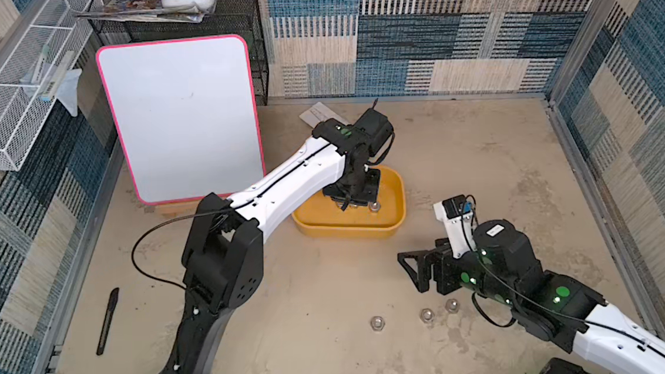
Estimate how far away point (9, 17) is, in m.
0.813
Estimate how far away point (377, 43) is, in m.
1.135
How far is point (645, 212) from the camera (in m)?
0.935
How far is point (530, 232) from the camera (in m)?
0.974
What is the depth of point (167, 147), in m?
0.915
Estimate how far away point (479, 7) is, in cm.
105.8
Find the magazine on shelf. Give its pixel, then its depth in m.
(134, 7), 0.934 m
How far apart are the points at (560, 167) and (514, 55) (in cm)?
31.3
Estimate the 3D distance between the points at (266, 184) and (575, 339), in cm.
42.4
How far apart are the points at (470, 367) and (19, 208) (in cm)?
88.0
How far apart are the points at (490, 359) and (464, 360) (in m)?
0.048
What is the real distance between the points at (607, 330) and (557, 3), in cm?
79.7
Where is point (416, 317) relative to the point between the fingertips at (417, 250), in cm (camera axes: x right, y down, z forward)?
1.2, 14.6, 6.6
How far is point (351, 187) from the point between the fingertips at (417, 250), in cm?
16.6
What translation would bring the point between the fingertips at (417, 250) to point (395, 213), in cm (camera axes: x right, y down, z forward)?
-0.7, -3.3, 20.8
